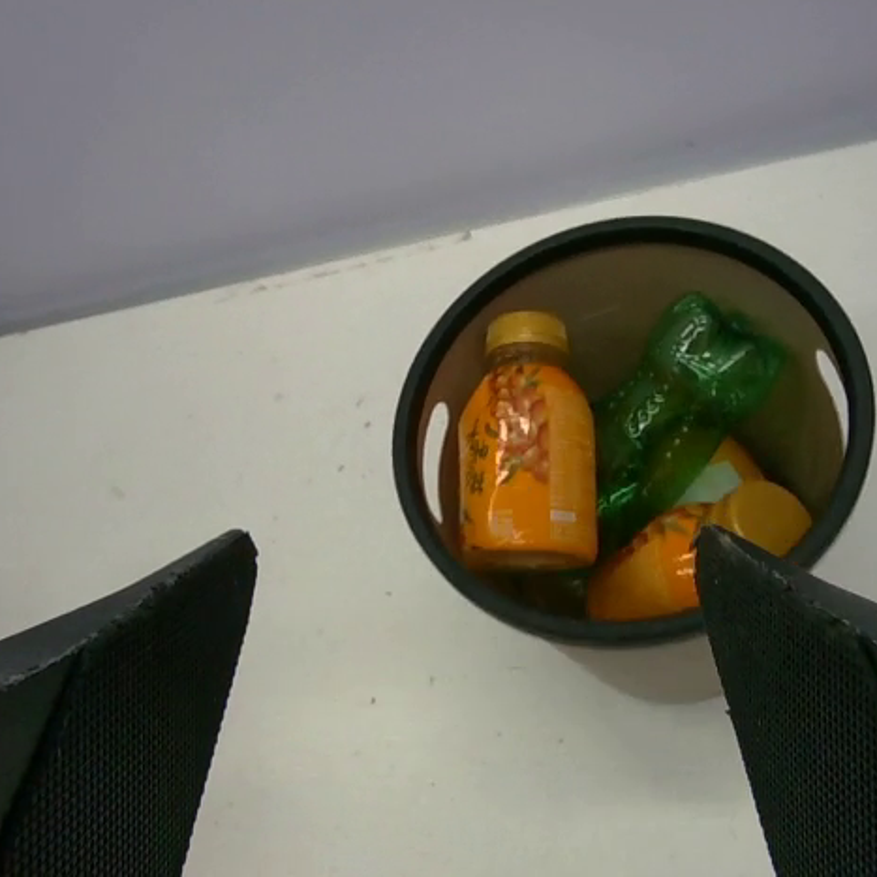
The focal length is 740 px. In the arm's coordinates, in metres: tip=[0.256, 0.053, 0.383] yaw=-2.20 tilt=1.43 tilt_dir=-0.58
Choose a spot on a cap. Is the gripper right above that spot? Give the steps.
Cap: pixel (515, 327)
Spot straight below the gripper: (675, 765)
Gap right in the picture ≈ -0.028 m
Gap up in the picture ≈ 0.164 m
Picture right, in the arm's axes = (cos(yaw), sin(yaw)) = (cos(-2.20), sin(-2.20)) = (-0.589, -0.808)
Picture up, in the arm's axes = (-sin(yaw), cos(yaw)) = (0.808, -0.589)
Move = gap right × picture right + gap up × picture up = -0.028 × (-0.589, -0.808) + 0.164 × (0.808, -0.589) = (0.149, -0.074) m
New position = tip + move = (0.256, 0.053) + (0.149, -0.074) = (0.405, -0.021) m
Length of the move = √(0.149² + (-0.074)²) = 0.166 m
Lined up (within 0.02 m)? 0.166 ≥ 0.02, so no
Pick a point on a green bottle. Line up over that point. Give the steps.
Green bottle: pixel (707, 370)
Spot straight below the gripper: (675, 765)
Gap right in the picture ≈ 0.054 m
Gap up in the picture ≈ 0.130 m
Picture right, in the arm's axes = (cos(yaw), sin(yaw)) = (cos(-2.20), sin(-2.20)) = (-0.589, -0.808)
Picture up, in the arm's axes = (-sin(yaw), cos(yaw)) = (0.808, -0.589)
Move = gap right × picture right + gap up × picture up = 0.054 × (-0.589, -0.808) + 0.130 × (0.808, -0.589) = (0.073, -0.120) m
New position = tip + move = (0.256, 0.053) + (0.073, -0.120) = (0.329, -0.067) m
Length of the move = √(0.073² + (-0.120)²) = 0.140 m
Lined up already (within 0.02 m)? 0.140 ≥ 0.02, so no
